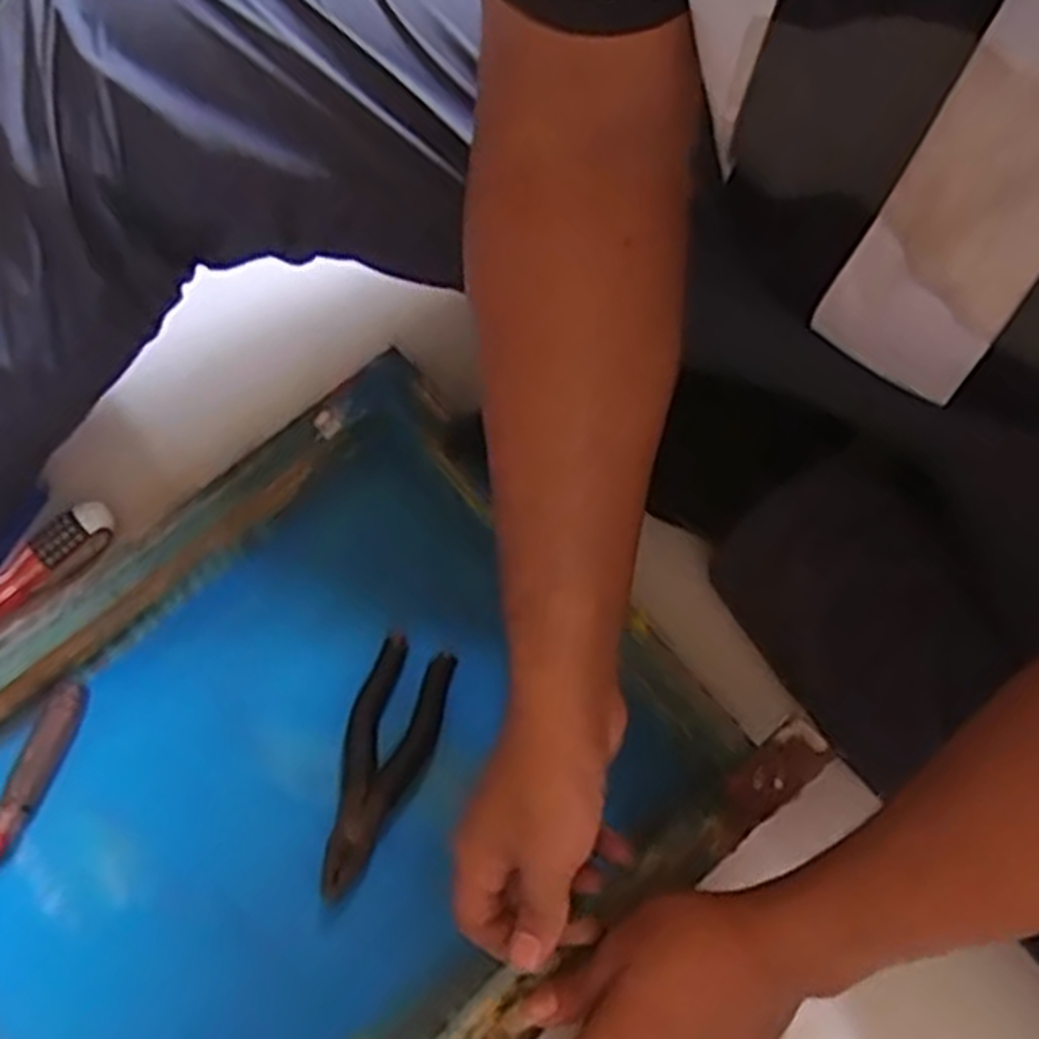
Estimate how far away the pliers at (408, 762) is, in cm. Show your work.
Edge pixels: (408, 646), (323, 900)
True span across the line of sight ≈ 15.2 cm
Span in the image = √((408 - 323)² + (900 - 646)²) = 268 px
Focal length ≈ 1040 px
Depth = focal length · true span / span in the image = 1040 · 15.2 / 268 = 59.0 cm
